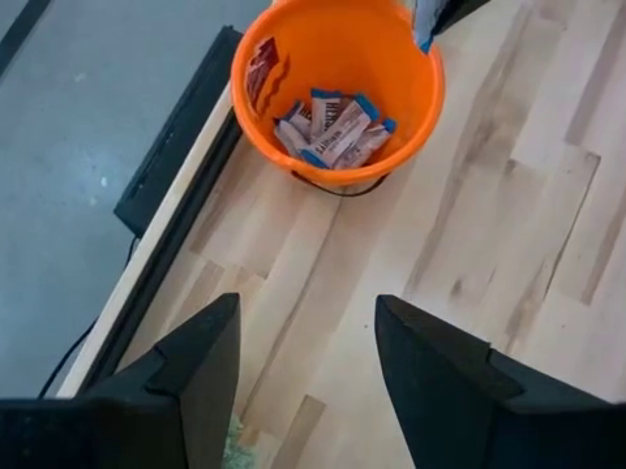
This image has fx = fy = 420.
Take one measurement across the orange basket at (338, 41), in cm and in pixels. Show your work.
Physical size ≈ 16.6 cm
Opposite edges: (232, 93), (444, 93)
Apparent size = 444 - 232 = 212 px
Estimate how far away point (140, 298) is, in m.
0.43
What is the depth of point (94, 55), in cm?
142.4
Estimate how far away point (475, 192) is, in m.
0.45
